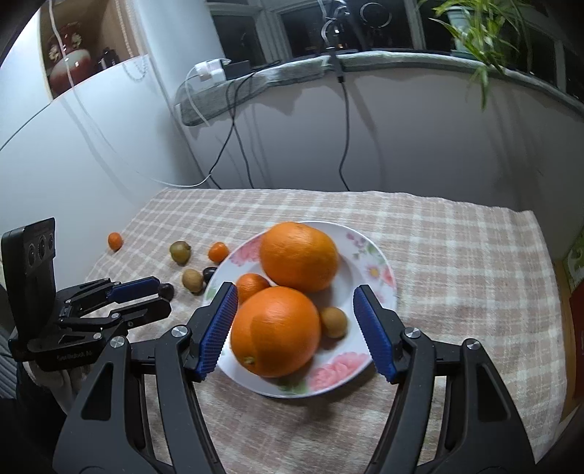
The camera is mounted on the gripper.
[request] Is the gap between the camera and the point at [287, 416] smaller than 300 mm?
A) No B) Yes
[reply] B
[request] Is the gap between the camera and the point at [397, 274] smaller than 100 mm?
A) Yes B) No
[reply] B
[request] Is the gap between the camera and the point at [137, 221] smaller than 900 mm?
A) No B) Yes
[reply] B
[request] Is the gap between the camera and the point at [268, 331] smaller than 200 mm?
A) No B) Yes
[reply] B
